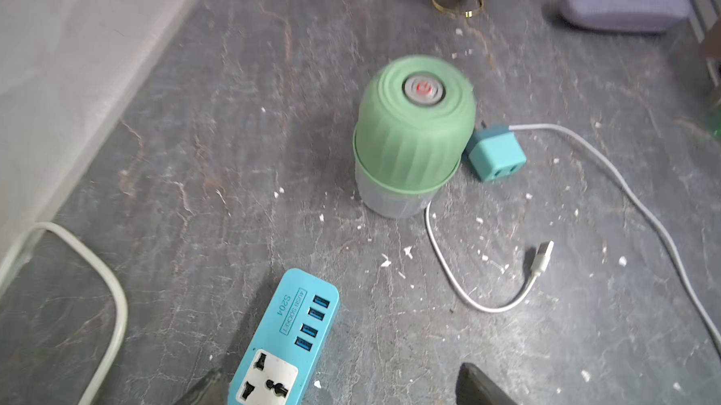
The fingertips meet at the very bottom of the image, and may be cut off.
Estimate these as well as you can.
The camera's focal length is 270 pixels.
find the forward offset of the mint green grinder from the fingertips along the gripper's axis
5 inches
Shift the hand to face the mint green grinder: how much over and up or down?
right 2 inches; up 3 inches
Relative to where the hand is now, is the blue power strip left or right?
left
